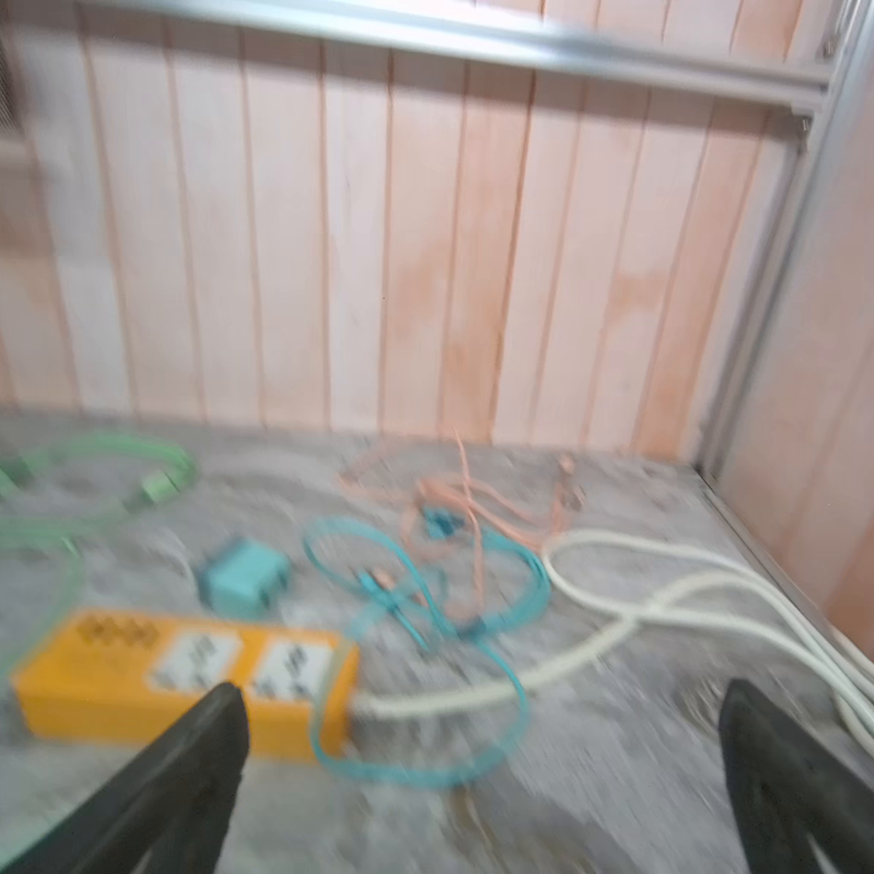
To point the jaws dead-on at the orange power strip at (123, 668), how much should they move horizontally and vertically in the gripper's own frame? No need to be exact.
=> 19cm left, then 13cm down.
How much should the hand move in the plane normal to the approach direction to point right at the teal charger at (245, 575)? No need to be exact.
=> 17cm left, then 14cm down.
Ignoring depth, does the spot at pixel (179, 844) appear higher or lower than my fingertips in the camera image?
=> Lower.
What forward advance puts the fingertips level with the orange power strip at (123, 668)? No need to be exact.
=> 11cm.
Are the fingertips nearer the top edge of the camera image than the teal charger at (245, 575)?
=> No.
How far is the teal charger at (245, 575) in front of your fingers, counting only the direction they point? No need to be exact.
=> 19cm.
